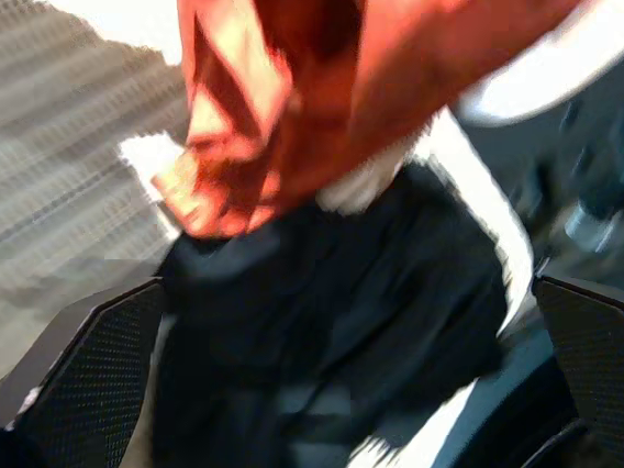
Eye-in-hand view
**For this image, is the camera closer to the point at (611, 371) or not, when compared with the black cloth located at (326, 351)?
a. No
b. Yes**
b

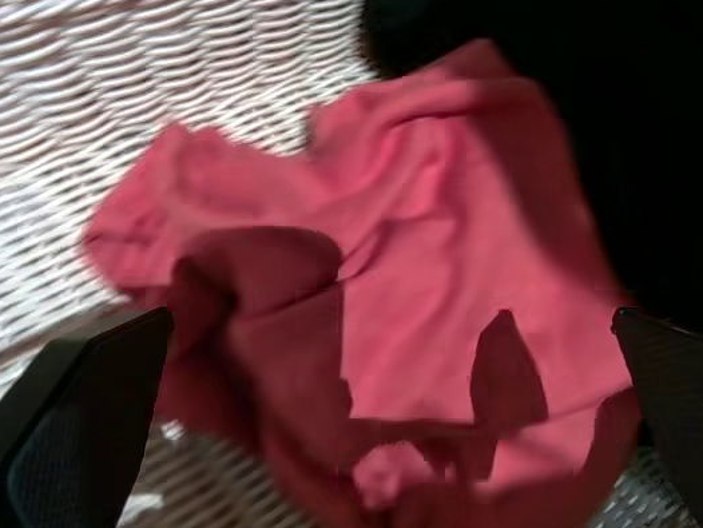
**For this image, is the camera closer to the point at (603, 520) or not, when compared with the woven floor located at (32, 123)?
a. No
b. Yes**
a

